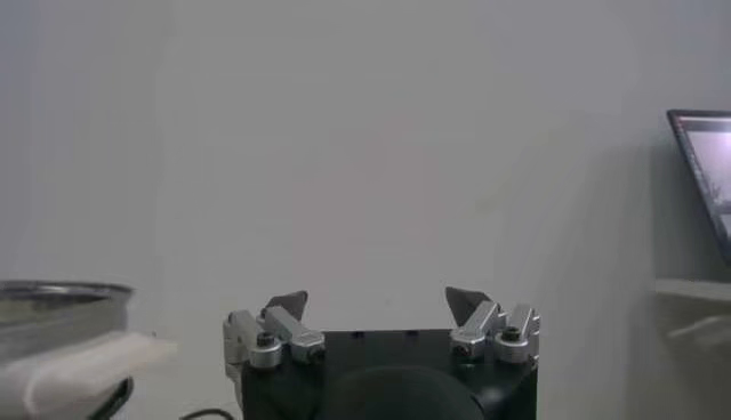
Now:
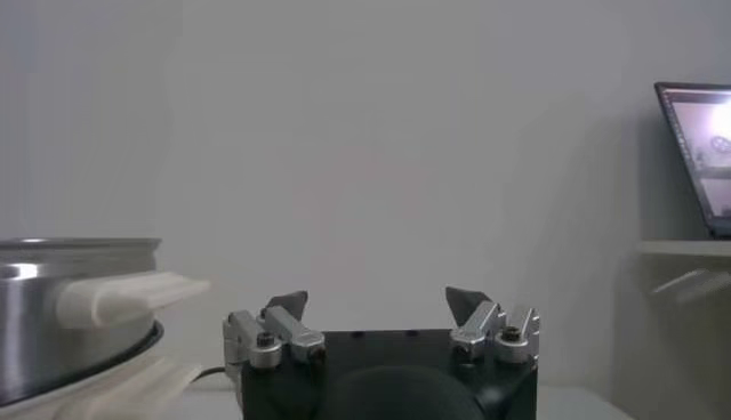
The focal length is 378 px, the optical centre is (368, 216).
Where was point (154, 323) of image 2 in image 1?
[124, 381]
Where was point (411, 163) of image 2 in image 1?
[411, 195]
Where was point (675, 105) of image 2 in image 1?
[690, 134]
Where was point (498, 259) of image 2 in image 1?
[502, 296]
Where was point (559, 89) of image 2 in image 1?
[565, 118]
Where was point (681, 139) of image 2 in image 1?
[697, 171]
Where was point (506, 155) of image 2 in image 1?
[510, 187]
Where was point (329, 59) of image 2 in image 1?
[328, 90]
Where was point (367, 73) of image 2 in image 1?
[366, 103]
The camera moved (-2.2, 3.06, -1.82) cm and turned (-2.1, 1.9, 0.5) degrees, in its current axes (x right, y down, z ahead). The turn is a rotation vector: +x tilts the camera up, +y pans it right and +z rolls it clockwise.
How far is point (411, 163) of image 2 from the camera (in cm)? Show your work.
Same point in image 1: (411, 195)
Lens distortion: small
Without the rotation = (411, 195) rotated by (2.1, -1.9, -0.5) degrees = (398, 181)
Parallax in y = 181 - 163 = 18 px
Pixels from centre = 181 - 216 = -35 px
Depth = (focal length · move down - pixels from centre · move ahead) / parallax = (378 · 3.06 - (-35) · (-1.82)) / 18 = (1156.68 - 63.7) / 18 = 1092.98 / 18 = 60.7 cm
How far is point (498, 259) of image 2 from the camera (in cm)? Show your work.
Same point in image 1: (502, 296)
Lens distortion: small
Without the rotation = (502, 296) rotated by (2.1, -1.9, -0.5) degrees = (488, 280)
Parallax in y = 280 - 259 = 21 px
Pixels from centre = 280 - 216 = 64 px
Depth = (focal length · move down - pixels from centre · move ahead) / parallax = (378 · 3.06 - 64 · (-1.82)) / 21 = (1156.68 - (-116.48)) / 21 = 1273.16 / 21 = 60.6 cm
